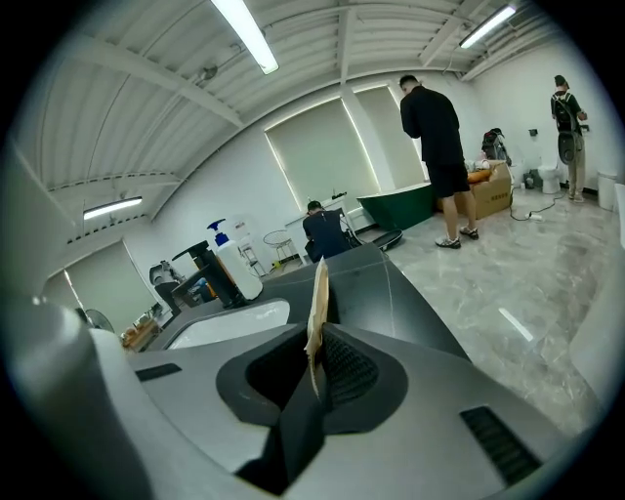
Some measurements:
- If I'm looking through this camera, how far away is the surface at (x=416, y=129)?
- approx. 88.6 centimetres
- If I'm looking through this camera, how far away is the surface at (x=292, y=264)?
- approx. 291.0 centimetres
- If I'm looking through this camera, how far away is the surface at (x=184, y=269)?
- approx. 343.9 centimetres
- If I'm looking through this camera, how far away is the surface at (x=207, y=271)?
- approx. 33.0 centimetres
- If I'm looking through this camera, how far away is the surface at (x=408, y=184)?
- approx. 242.1 centimetres
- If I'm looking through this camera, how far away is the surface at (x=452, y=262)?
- approx. 105.7 centimetres
